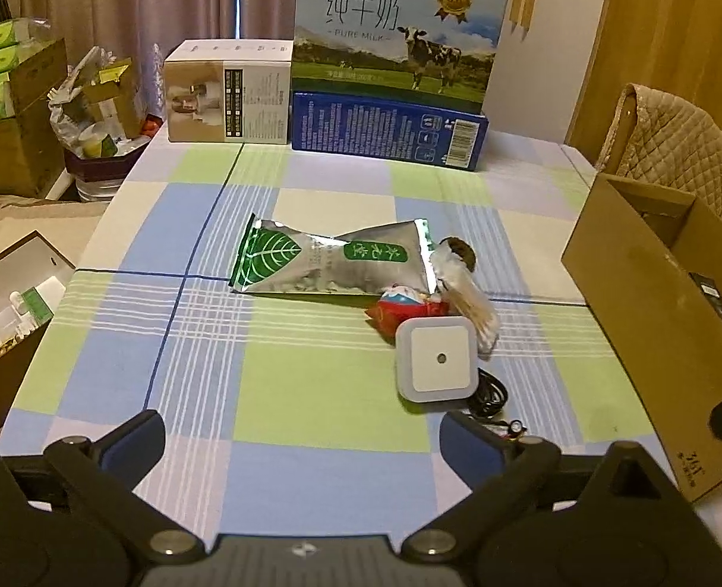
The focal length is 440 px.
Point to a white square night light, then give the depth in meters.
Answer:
(438, 362), 0.338 meters

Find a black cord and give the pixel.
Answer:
(491,398)

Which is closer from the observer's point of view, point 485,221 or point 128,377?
point 128,377

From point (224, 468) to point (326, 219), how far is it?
1.033 feet

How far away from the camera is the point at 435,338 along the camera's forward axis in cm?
34.1

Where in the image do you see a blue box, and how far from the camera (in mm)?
(387, 127), 602 mm

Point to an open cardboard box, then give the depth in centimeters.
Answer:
[637,311], 39.0 centimeters

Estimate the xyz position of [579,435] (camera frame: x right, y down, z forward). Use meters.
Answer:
(0.198, 0.122, 0.346)

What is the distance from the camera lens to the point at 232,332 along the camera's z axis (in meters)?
0.376

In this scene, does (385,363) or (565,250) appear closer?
(385,363)

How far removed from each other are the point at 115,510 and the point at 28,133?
1.216m

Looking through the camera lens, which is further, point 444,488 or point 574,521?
point 444,488

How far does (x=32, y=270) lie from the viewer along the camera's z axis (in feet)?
2.158

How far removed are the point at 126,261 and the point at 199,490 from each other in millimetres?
261

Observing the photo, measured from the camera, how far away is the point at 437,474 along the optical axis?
0.307 metres

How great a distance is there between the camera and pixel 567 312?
18.12 inches

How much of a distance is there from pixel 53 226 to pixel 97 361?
2.429 ft

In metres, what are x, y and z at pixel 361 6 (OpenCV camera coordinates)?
(0.012, -0.365, 0.481)

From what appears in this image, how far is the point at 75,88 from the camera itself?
35.37 inches

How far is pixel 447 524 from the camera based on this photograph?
0.216 ft

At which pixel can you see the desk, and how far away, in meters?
(209, 359), 0.351 meters

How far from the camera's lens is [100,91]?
2.998 ft

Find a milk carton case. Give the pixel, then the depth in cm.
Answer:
(399, 38), 51.3 cm
